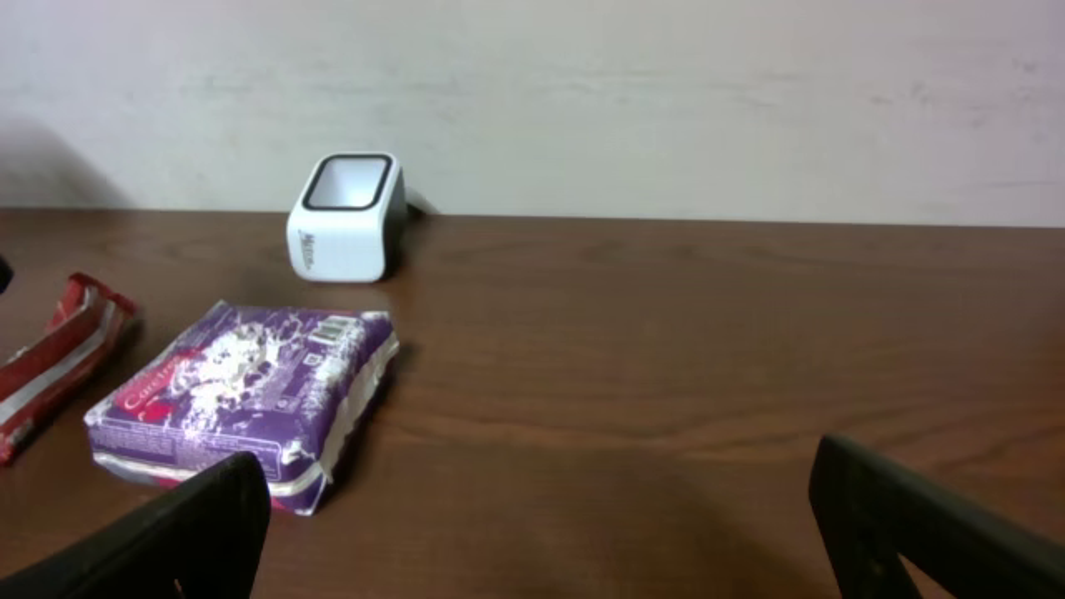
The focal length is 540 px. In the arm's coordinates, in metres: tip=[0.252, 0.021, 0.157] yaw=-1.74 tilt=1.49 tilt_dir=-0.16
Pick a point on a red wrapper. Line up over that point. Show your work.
Red wrapper: pixel (57, 363)
Where the gripper would land: below the picture
Gap right in the picture ≈ -0.321 m
Gap up in the picture ≈ 0.221 m
Picture right, in the arm's axes = (cos(yaw), sin(yaw)) = (cos(-1.74), sin(-1.74)) = (-0.168, -0.986)
Picture up, in the arm's axes = (-sin(yaw), cos(yaw)) = (0.986, -0.168)
Move = gap right · picture right + gap up · picture up = -0.321 · (-0.168, -0.986) + 0.221 · (0.986, -0.168) = (0.272, 0.279) m
Goal = tip + move = (0.252, 0.021) + (0.272, 0.279) = (0.524, 0.300) m
Distance to move = √(0.272² + 0.279²) = 0.390 m
Lined up before moving (within 0.02 m)? 0.390 ≥ 0.02, so no
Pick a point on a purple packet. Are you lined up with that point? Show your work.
Purple packet: pixel (257, 385)
Where the gripper would land: below the picture
Gap right in the picture ≈ -0.146 m
Gap up in the picture ≈ 0.156 m
Picture right, in the arm's axes = (cos(yaw), sin(yaw)) = (cos(-1.74), sin(-1.74)) = (-0.168, -0.986)
Picture up, in the arm's axes = (-sin(yaw), cos(yaw)) = (0.986, -0.168)
Move = gap right · picture right + gap up · picture up = -0.146 · (-0.168, -0.986) + 0.156 · (0.986, -0.168) = (0.178, 0.118) m
Goal = tip + move = (0.252, 0.021) + (0.178, 0.118) = (0.430, 0.139) m
Distance to move = √(0.178² + 0.118²) = 0.214 m
Lined up (within 0.02 m)? 0.214 ≥ 0.02, so no
